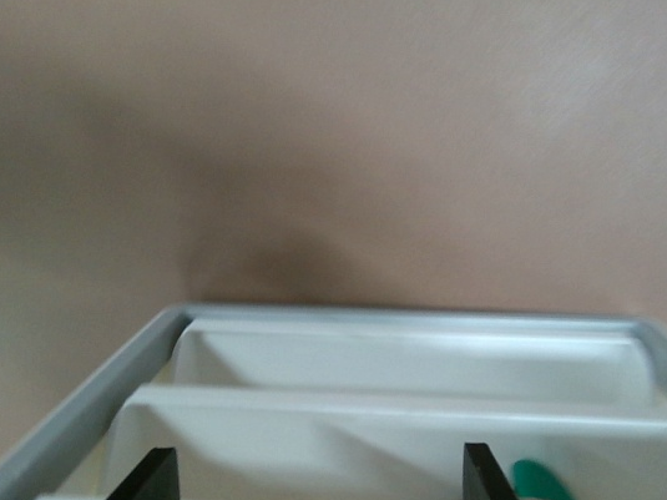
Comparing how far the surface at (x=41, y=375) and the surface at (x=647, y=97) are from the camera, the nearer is the surface at (x=647, y=97).
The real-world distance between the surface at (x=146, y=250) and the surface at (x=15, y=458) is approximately 0.148 metres.
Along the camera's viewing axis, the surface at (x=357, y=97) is 0.252 metres out.
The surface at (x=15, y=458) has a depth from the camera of 0.169 metres.
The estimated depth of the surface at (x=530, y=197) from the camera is 0.254 metres.
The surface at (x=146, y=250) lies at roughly 0.298 metres from the camera.
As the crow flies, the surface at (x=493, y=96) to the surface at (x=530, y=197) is 0.056 metres.
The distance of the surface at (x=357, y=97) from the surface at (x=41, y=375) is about 0.290 metres.
